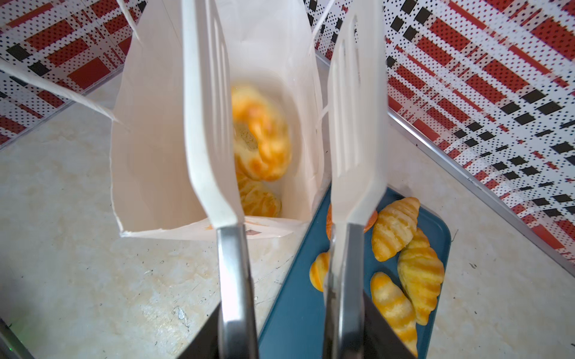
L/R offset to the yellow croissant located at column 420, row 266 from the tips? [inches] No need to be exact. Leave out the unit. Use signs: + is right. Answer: +9
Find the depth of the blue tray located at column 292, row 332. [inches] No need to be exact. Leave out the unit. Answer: 13
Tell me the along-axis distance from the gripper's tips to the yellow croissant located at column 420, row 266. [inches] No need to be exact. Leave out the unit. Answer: 7
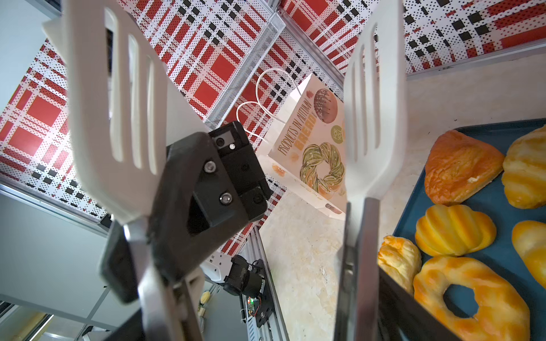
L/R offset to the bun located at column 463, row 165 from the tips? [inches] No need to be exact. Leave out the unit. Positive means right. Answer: +12
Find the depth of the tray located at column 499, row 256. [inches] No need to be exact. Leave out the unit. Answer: 9
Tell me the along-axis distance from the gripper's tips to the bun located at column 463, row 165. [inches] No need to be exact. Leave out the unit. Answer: 8
